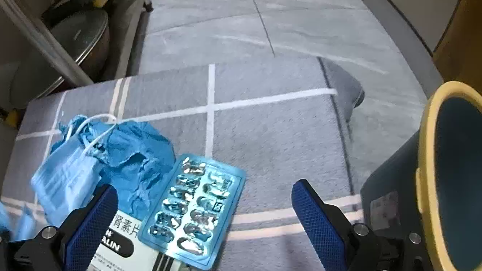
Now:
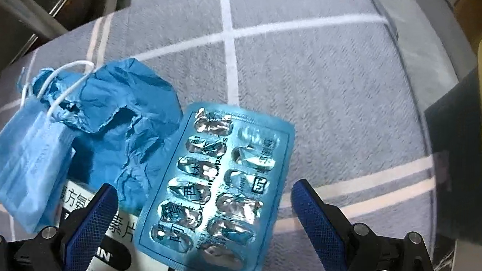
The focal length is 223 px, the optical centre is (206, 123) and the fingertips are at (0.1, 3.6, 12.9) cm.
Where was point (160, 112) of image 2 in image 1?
[161, 158]
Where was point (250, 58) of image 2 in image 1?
[222, 126]
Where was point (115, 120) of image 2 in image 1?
[131, 160]
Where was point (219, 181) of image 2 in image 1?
[193, 202]
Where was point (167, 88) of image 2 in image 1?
[167, 143]
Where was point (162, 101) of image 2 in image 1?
[163, 151]
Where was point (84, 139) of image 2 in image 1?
[107, 170]
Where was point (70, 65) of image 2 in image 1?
[99, 116]
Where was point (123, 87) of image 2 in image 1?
[138, 139]
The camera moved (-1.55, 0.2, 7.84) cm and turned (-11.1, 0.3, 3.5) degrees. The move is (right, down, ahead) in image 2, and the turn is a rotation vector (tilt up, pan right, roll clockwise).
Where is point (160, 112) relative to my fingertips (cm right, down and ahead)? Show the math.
Match in image 1: (161, 158)
Lens distortion: small
With the camera's turn undone = (161, 158) rotated by (11.1, -0.3, -3.5) degrees = (161, 117)
Shift in y = 117 - 112 = 5 px, too small to triangulate
Depth by eye ≈ 13.5 cm
Right of the camera = (x - centre x) * depth / focal length = (160 - 206) * 13.5 / 223 = -2.8 cm
Down from the camera = (y - centre y) * depth / focal length = (112 - 123) * 13.5 / 223 = -0.7 cm
From the fingertips = (right, down, depth) - fingertips = (-2.8, -0.7, 13.5) - (0.1, 3.6, 12.9) = (-2.9, -4.3, 0.6) cm
Is that point where the fingertips would close? no
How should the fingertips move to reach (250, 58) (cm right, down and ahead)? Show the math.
Match in image 1: (222, 126)
Lens distortion: small
With the camera's turn undone = (222, 126) rotated by (11.1, -0.3, -3.5) degrees = (220, 81)
Shift in x = 220 - 250 = -30 px
Pixels from centre = 220 - 206 = 14 px
Depth = (focal length * move right - pixels from centre * move ahead) / shift = (223 * (-1.55) - 14 * 7.84) / (-30) = (-345.65 - 109.76) / (-30) = -455.41 / (-30) = 15.2 cm
Right of the camera ≈ 3.1 cm
Down from the camera ≈ -4.6 cm
From the fingertips = (right, down, depth) - fingertips = (3.1, -4.6, 15.2) - (0.1, 3.6, 12.9) = (3.0, -8.2, 2.3) cm
Is that point where the fingertips would close? no
